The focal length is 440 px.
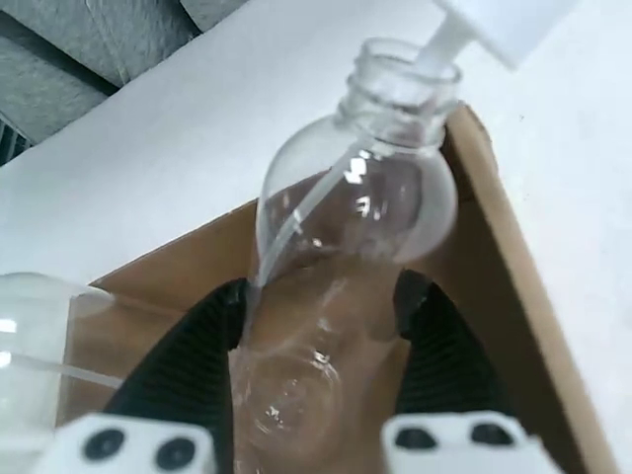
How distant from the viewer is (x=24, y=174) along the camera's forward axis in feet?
1.186

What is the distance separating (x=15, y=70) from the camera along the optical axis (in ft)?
1.039

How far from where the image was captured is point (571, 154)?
0.485 feet

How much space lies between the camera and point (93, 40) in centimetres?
30.0

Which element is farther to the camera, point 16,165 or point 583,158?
point 16,165

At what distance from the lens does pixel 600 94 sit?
15.1 cm

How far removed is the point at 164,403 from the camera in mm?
85

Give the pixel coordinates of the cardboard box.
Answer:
(518, 268)

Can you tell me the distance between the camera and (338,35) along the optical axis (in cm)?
23.3

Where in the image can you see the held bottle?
[345,238]

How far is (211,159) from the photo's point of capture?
0.828 ft

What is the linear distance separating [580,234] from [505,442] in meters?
0.088

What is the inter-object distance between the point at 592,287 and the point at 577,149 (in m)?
0.047

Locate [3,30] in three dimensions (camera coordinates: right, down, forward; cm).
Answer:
(-21.5, -13.9, 29.4)

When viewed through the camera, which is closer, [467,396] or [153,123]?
[467,396]

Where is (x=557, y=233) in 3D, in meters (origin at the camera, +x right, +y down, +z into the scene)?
(0.074, -0.001, 0.141)

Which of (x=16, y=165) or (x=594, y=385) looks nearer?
(x=594, y=385)

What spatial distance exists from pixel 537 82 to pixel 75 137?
321 millimetres

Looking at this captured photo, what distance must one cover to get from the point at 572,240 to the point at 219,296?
108 millimetres
